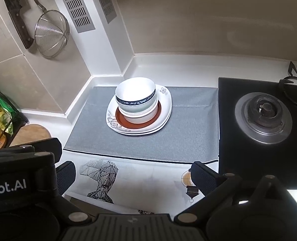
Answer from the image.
Prompt: I want the one farther from the camera, the plates at (165, 106) or the spot at (158, 197).
Response: the plates at (165, 106)

Prompt: is the spot at (42, 173) further away than 100 millimeters from cam
Yes or no?
Response: no

Prompt: camera-to-spot at (211, 87) minus camera-to-spot at (127, 188)?
Response: 169 millimeters

Prompt: Estimate depth: the spot at (234, 143).
Response: 469 millimeters

